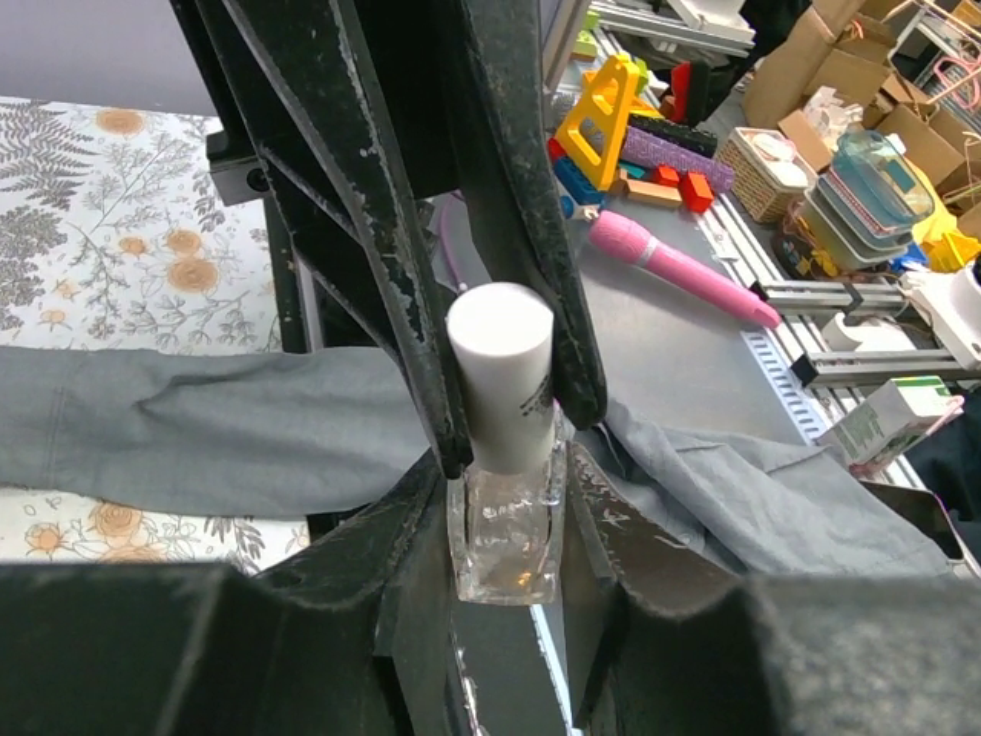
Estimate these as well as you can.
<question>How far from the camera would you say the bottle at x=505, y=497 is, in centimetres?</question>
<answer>approx. 11.6 centimetres</answer>
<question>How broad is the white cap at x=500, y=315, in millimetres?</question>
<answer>approx. 13 millimetres</answer>
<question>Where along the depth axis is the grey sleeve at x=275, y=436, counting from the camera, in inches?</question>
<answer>approx. 17.2 inches</answer>
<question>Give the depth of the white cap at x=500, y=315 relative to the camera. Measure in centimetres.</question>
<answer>approx. 9.6 centimetres</answer>
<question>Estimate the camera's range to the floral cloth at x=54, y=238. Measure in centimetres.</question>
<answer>approx. 52.7 centimetres</answer>
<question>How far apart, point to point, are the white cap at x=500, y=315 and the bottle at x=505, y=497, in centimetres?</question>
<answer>approx. 3.6 centimetres</answer>
